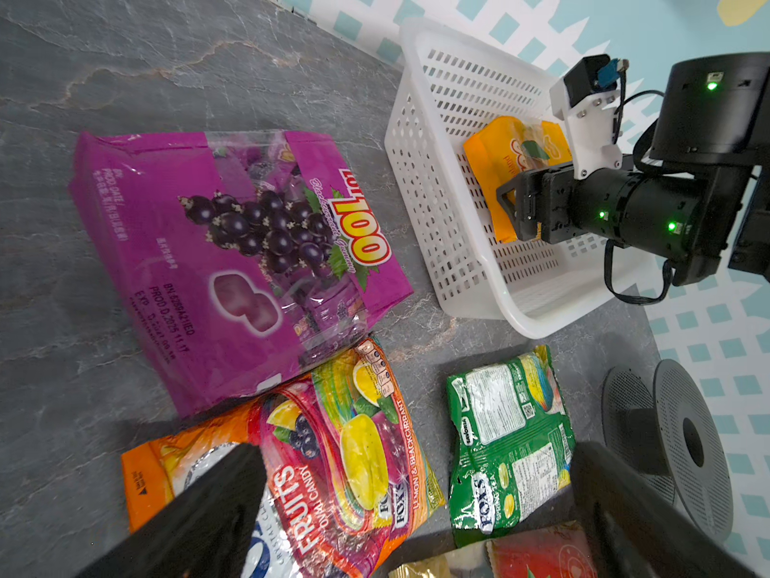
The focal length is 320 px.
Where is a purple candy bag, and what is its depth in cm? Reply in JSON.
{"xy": [233, 227], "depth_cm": 18.0}
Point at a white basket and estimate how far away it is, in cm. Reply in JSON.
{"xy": [528, 280], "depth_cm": 42.2}
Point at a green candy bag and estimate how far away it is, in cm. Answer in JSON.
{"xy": [509, 416], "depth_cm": 30.6}
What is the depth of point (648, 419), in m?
0.45
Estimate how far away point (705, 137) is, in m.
0.21
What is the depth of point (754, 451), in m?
0.56
